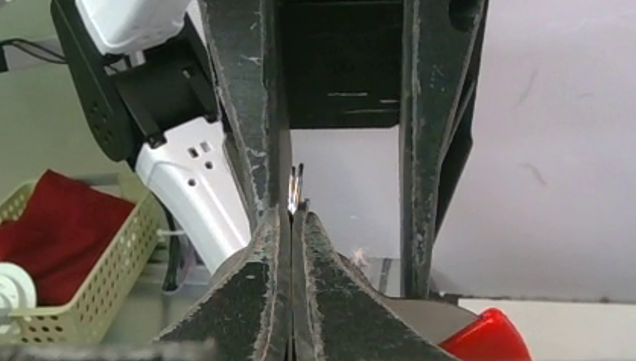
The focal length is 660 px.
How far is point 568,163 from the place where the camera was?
0.684 m

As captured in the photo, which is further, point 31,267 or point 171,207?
point 31,267

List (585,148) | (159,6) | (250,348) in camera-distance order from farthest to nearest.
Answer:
1. (585,148)
2. (159,6)
3. (250,348)

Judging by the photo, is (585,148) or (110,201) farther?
(110,201)

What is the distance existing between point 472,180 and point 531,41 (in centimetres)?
16.3

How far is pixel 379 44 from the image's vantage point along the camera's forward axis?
198mm

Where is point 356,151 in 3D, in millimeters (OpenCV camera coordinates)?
(42, -32, 725)

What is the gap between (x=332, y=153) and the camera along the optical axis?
73.4 centimetres

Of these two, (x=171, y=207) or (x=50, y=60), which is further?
(x=50, y=60)

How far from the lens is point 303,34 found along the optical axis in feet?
0.641

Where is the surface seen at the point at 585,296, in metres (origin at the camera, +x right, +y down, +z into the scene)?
(0.302, 0.130, 0.757)

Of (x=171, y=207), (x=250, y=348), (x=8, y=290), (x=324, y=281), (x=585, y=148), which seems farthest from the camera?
(x=8, y=290)

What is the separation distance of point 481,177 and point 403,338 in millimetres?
653

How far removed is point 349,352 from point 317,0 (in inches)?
5.21

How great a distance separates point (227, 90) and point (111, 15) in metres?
0.293

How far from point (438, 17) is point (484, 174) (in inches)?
22.36

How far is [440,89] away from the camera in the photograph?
16.5cm

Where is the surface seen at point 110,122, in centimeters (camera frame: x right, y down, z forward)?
(-14.7, -4.1, 45.8)

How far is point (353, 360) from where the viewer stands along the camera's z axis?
0.237 ft

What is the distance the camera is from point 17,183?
971 millimetres

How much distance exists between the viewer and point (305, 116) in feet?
0.724

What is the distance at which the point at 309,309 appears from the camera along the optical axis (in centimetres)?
8.9
